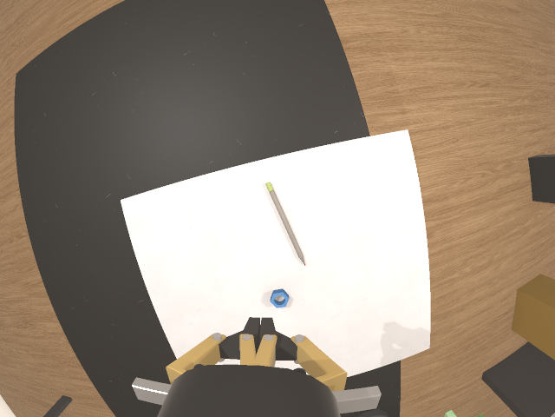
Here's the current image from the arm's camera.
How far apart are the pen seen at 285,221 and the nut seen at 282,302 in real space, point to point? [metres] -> around 0.128 m
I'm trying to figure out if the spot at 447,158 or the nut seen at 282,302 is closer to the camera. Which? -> the nut seen at 282,302
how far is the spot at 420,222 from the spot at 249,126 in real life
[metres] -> around 0.312 m
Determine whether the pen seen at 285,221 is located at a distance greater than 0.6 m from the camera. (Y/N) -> N
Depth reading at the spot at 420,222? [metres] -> around 0.388 m
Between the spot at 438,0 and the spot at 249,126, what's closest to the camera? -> the spot at 249,126
